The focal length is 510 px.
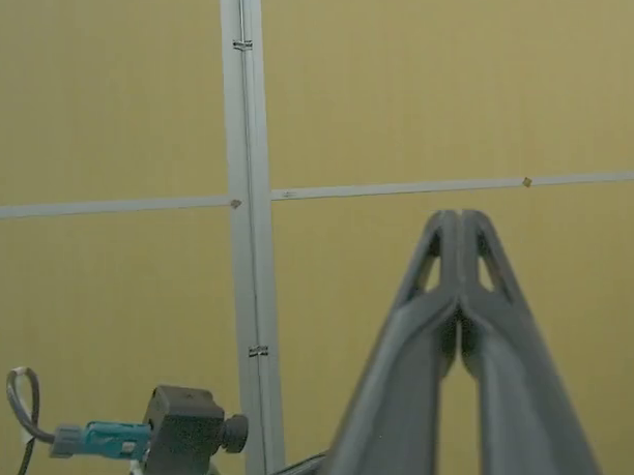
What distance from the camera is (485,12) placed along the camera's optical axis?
955 mm

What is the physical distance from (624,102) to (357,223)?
0.628 meters

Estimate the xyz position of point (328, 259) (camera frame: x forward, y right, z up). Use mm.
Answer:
(1009, 24, -42)

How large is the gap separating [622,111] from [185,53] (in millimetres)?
882

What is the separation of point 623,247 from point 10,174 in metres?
1.171

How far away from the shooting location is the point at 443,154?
0.976m

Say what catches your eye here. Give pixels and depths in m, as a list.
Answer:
- yellow panelled wall (463, 36): 0.960 m

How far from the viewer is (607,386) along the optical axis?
3.259 feet

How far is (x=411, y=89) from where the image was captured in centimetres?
97.0

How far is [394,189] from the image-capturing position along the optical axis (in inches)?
38.74

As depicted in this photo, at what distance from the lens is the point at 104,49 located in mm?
993

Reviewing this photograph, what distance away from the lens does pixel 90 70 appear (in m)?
0.997

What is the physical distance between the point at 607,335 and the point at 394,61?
72.7cm

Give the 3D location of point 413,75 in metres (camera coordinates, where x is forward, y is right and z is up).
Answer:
(0.968, 0.184, 0.319)

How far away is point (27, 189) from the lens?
3.329 ft
